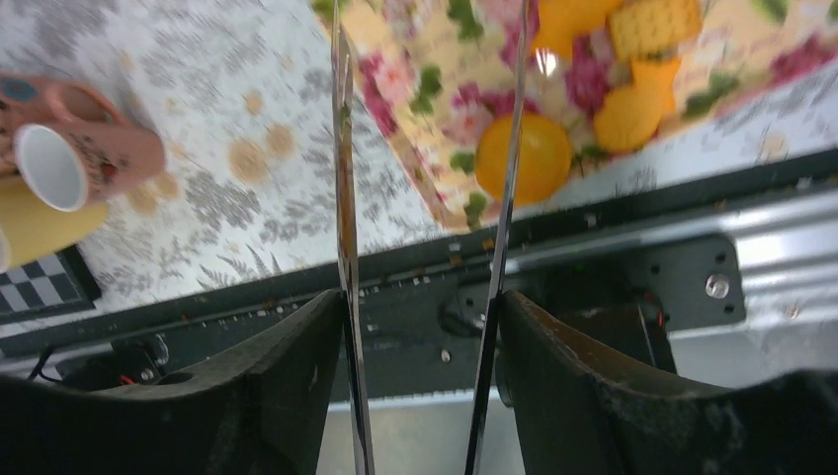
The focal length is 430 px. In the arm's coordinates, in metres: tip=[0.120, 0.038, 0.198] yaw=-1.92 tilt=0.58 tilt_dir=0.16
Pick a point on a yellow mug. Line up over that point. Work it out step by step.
Yellow mug: at (39, 230)
Where the gripper would land: (495, 185)
Offset right in the picture ~ -0.408 m
Offset up in the picture ~ -0.058 m
Picture right, in the arm's axes = (cos(yaw), sin(yaw)) = (cos(-1.92), sin(-1.92)) = (-0.342, -0.940)
Picture up, in the arm's axes = (-sin(yaw), cos(yaw)) = (0.940, -0.342)
Move = offset right * picture right + offset up * picture up = -0.408 * (-0.342, -0.940) + (-0.058) * (0.940, -0.342) = (0.085, 0.403) m
New position = tip + move = (0.120, 0.038) + (0.085, 0.403) = (0.205, 0.441) m
Length of the move = sqrt(0.085**2 + 0.403**2) = 0.412 m
Already lined up (within 0.02 m)? 0.412 >= 0.02, so no
